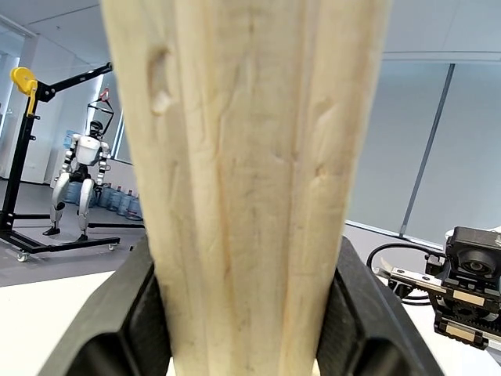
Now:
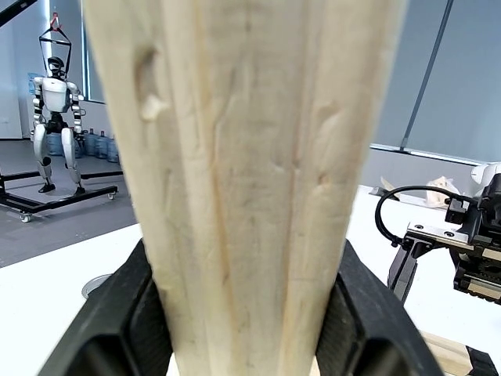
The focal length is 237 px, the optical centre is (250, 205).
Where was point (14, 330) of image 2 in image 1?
[14, 340]
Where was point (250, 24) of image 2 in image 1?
moved
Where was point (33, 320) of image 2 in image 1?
[32, 335]
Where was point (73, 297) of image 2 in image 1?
hidden
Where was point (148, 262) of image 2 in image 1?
on the gripper
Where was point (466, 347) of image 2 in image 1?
out of view
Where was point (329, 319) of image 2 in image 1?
on the gripper
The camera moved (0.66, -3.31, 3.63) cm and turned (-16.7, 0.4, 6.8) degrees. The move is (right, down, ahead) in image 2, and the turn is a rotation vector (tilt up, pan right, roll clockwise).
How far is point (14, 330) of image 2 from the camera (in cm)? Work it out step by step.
Match in image 1: (14, 340)
Lens distortion: too large to triangulate
Depth by eye ~ 23.1 cm
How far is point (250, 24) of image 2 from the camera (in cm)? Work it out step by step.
Match in image 1: it moved, so can't triangulate
Depth by eye ~ 3.8 cm
